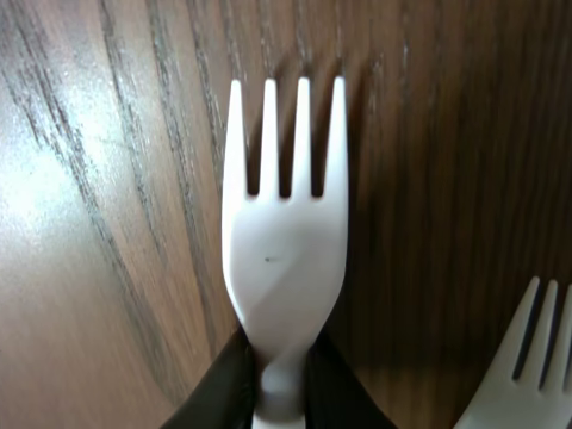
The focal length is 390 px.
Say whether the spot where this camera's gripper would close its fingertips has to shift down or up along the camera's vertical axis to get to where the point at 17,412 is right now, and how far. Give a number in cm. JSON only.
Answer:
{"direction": "down", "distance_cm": 2.0}

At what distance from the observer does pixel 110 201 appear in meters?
0.078

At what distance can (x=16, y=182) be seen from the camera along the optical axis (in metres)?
0.076

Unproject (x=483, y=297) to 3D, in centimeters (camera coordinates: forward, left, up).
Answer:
(9.1, -4.6, -1.9)

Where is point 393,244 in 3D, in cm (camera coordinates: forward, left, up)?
(8.5, -2.3, -0.7)

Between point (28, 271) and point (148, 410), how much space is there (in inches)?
1.93

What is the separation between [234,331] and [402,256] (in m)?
0.043

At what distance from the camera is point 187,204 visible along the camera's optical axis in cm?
7.9

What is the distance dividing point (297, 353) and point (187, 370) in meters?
0.034

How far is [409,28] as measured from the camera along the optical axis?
0.224 ft

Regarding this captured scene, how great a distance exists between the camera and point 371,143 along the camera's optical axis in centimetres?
7.6

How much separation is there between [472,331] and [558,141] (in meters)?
0.047

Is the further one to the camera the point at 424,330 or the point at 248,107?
the point at 424,330

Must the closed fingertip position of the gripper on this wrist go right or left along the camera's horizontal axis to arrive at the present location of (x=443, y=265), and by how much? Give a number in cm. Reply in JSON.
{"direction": "right", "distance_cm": 4.0}

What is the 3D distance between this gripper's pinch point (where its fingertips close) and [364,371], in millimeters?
25

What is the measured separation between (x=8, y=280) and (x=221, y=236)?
5.0cm

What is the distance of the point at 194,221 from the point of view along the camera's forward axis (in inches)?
3.18

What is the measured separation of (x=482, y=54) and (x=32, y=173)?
0.088 m

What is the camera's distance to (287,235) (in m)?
0.077

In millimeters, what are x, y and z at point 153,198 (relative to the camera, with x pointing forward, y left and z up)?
(78, 27, 3)

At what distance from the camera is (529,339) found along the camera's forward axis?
96 millimetres

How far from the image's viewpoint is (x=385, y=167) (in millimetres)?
78

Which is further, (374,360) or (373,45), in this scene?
(374,360)

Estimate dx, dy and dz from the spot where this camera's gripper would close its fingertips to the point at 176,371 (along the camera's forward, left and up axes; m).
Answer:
(0.002, 0.023, -0.006)
